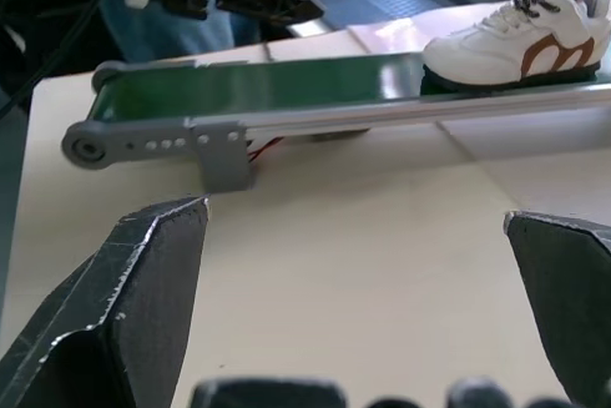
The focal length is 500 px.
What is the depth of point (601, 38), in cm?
37.1
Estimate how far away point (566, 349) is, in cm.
8.1
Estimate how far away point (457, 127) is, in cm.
47.1
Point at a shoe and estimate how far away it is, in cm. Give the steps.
Location: (548, 38)
Endpoints: (514, 0), (524, 85)
Span in pixels = sqrt((524 - 514)**2 + (85 - 0)**2) = 86 px
Physical span ~ 6.3 cm
Depth = focal length * physical span / span in pixels = 500 * 6.3 / 86 = 36.6 cm
